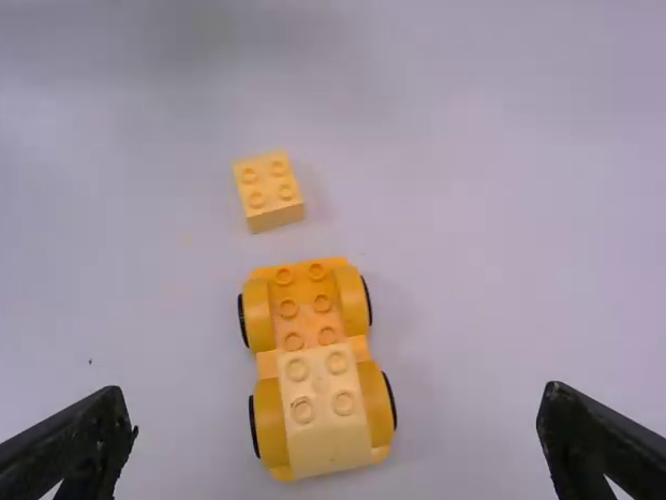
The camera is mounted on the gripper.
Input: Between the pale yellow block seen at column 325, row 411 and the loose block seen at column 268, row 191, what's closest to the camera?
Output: The pale yellow block.
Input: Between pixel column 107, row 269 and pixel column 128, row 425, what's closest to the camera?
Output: Pixel column 128, row 425.
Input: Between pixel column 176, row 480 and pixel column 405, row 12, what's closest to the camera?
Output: Pixel column 176, row 480.
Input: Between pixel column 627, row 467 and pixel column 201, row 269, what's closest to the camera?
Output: Pixel column 627, row 467.
